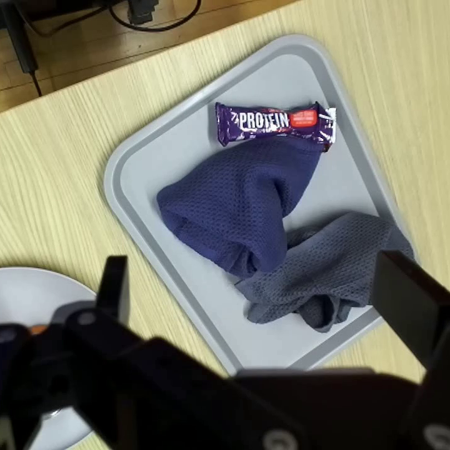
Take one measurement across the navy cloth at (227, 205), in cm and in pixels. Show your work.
Physical span ≈ 14.5 cm
Edges: (209, 258), (251, 140)
Apparent span = √((251 - 209)² + (258 - 140)²) = 125 px
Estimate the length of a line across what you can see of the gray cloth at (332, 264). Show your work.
Physical span ≈ 18.0 cm
Edges: (274, 319), (381, 219)
Apparent span = √((381 - 274)² + (319 - 219)²) = 146 px
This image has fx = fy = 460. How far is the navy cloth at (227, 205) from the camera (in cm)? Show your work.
Depth = focal length · physical span / apparent span = 460 · 14.5 / 125 = 53.4 cm
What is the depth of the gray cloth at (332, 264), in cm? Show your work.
Depth = focal length · physical span / apparent span = 460 · 18.0 / 146 = 56.7 cm
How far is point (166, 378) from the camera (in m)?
0.085
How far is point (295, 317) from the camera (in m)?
0.626
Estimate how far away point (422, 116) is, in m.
0.589
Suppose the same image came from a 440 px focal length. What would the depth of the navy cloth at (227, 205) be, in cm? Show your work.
Depth = focal length · physical span / apparent span = 440 · 14.5 / 125 = 51.0 cm
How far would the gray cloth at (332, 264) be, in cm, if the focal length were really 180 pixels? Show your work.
Depth = focal length · physical span / apparent span = 180 · 18.0 / 146 = 22.2 cm
